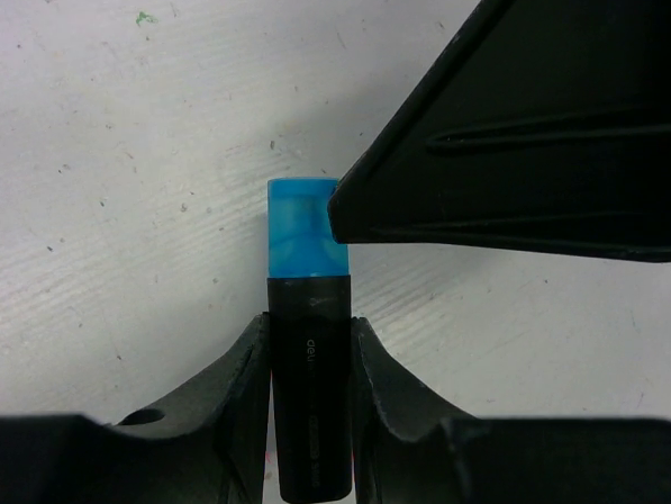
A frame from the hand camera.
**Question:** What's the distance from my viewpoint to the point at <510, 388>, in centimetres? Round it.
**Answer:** The point at <510, 388> sits about 20 cm away.

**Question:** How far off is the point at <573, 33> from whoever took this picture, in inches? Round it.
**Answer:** Estimated at 3 in.

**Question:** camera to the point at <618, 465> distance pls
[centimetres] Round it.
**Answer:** Its depth is about 3 cm.

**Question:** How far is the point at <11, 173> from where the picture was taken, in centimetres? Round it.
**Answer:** It's roughly 16 cm from the lens.

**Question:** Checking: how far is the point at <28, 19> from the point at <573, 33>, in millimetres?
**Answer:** Straight line: 184 mm.

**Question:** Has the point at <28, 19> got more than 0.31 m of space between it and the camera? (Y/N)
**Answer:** N.

